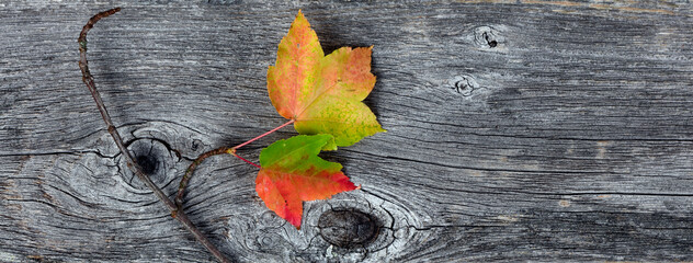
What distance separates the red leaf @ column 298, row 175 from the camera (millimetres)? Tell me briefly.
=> Around 256 mm.
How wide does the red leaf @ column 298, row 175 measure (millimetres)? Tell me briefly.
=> Around 44 mm across.
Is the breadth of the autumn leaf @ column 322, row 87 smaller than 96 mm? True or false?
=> true
